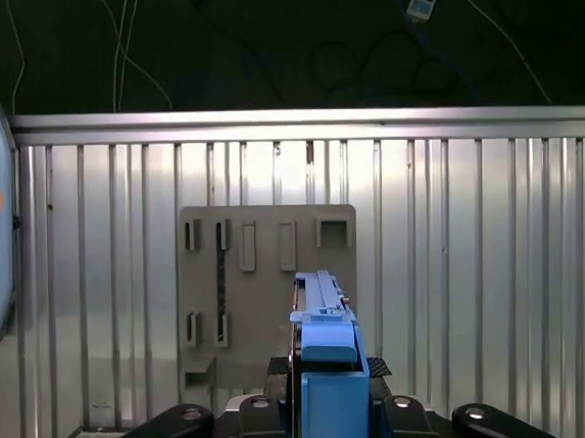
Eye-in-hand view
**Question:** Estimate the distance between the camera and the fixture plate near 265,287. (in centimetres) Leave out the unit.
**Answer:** 47.7

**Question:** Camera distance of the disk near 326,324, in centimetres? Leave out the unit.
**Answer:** 13.8

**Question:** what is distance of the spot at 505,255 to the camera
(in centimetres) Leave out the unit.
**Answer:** 47.5

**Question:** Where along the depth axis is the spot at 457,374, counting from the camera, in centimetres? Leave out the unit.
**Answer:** 47.7

